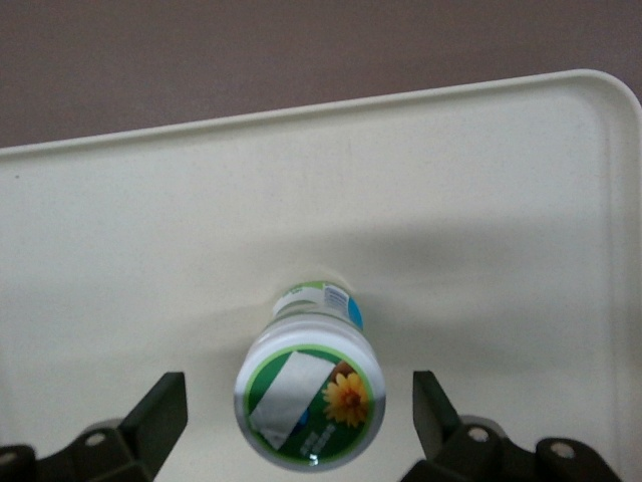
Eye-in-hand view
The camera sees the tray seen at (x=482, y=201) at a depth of 21.1 cm.
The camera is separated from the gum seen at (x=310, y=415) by 13.7 cm.
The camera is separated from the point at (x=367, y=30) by 20.3 cm.
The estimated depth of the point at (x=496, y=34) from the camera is 20.2 cm.
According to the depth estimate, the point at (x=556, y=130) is 20.6 cm from the camera.
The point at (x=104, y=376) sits 22.6 cm from the camera.
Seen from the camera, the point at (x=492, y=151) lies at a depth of 20.8 cm.
